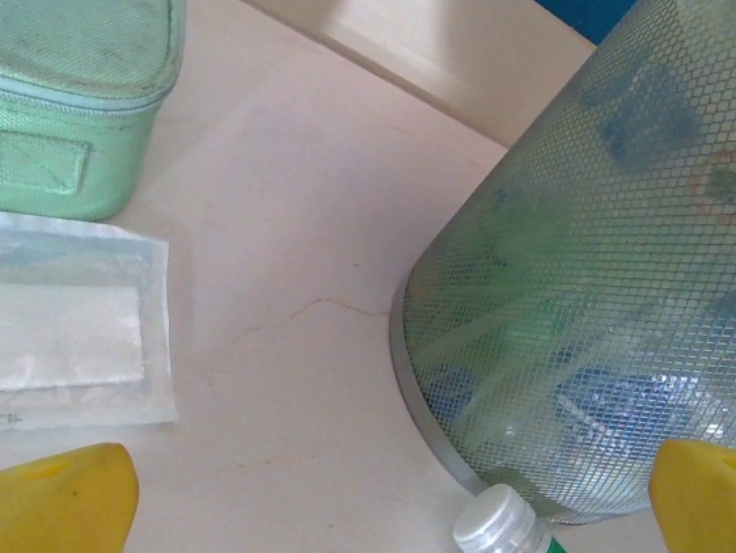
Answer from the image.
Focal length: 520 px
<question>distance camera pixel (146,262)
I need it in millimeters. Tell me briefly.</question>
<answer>The camera is separated from pixel (146,262) by 270 millimeters.</answer>
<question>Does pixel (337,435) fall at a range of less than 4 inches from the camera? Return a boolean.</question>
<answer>False</answer>
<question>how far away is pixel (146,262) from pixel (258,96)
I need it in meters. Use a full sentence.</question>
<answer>The segment joining pixel (258,96) and pixel (146,262) has a length of 0.189 meters.</answer>
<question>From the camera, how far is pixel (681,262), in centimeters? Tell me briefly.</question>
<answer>In camera coordinates, pixel (681,262) has a depth of 17.9 centimeters.</answer>
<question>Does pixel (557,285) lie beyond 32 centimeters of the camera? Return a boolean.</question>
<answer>False</answer>
